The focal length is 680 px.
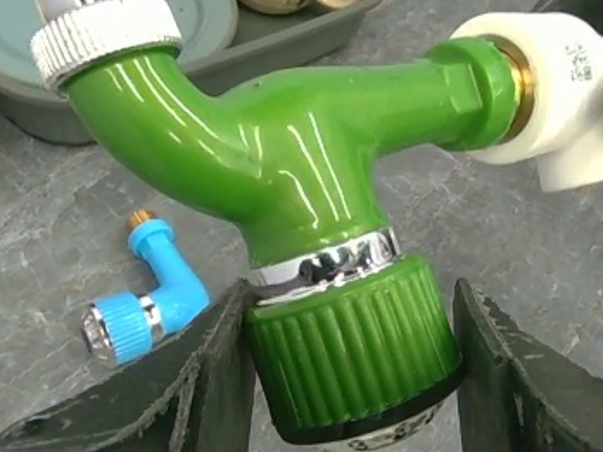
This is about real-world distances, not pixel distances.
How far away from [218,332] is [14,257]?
350 mm

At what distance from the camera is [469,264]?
1.599 ft

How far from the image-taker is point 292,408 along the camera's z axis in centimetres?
11.7

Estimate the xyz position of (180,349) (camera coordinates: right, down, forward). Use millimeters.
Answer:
(-18, 19, 108)

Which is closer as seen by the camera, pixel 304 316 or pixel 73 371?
pixel 304 316

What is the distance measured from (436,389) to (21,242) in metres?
0.373

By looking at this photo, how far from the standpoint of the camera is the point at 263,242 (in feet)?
0.398

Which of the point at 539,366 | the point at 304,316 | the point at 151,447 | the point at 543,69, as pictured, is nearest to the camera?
the point at 151,447

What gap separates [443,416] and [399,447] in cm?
3.6

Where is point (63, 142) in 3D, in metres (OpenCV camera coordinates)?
(-0.161, -0.057, 0.475)

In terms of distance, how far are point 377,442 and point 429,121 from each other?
6.7 cm

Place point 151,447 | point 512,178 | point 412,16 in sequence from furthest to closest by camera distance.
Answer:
1. point 412,16
2. point 512,178
3. point 151,447

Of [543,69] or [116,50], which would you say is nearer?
[116,50]

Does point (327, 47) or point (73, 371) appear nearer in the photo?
point (73, 371)

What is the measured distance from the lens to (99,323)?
0.371 m

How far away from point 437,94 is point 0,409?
319 millimetres

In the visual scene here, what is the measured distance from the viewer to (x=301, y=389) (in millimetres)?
116

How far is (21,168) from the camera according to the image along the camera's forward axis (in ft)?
1.531

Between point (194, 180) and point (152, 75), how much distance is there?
1.8cm

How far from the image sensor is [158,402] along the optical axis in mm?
86

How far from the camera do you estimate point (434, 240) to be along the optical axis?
0.494 meters

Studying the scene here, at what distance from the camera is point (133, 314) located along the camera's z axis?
377mm

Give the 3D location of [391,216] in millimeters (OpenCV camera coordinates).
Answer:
(67, -7, 501)
